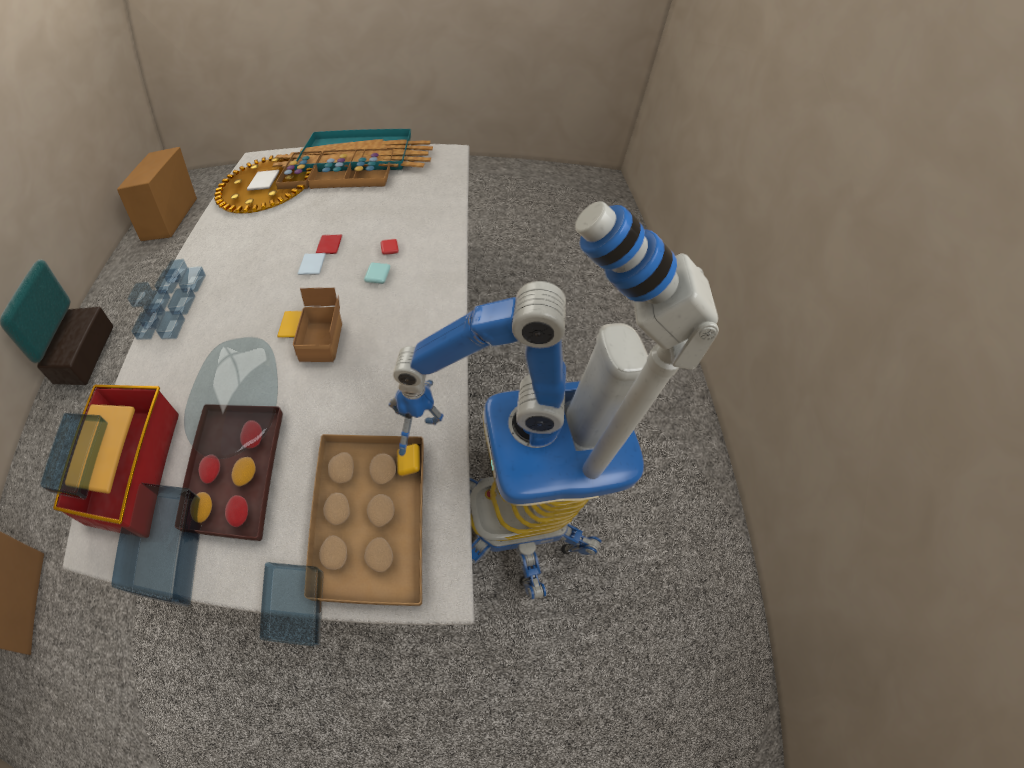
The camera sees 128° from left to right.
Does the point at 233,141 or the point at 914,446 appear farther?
the point at 233,141

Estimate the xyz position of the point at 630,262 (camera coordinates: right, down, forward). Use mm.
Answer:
(151, -155, 559)

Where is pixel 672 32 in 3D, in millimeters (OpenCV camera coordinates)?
(1235, -2705, 2662)

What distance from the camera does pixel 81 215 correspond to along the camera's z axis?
222.6 centimetres

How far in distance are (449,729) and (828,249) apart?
254.7cm

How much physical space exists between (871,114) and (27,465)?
472.3 cm

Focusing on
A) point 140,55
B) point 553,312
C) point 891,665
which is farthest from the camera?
point 140,55

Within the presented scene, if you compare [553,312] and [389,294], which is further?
[389,294]

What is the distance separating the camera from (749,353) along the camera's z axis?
7.245ft

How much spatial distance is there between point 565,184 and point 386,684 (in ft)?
12.367

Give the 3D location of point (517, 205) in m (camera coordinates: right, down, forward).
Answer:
(0.043, -1.396, 3.411)

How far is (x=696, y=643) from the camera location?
1.784 m

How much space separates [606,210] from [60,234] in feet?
12.416

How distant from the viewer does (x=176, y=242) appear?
282.3cm

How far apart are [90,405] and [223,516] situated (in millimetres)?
667

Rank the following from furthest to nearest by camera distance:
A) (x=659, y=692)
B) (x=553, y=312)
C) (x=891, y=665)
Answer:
(x=659, y=692)
(x=891, y=665)
(x=553, y=312)

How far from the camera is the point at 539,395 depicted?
1.008 meters

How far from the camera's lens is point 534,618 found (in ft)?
5.917

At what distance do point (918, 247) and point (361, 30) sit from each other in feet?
12.409

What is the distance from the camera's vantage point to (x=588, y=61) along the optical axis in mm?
3069

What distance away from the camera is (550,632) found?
1.775 meters

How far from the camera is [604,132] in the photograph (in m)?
3.648

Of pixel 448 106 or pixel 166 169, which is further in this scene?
pixel 448 106
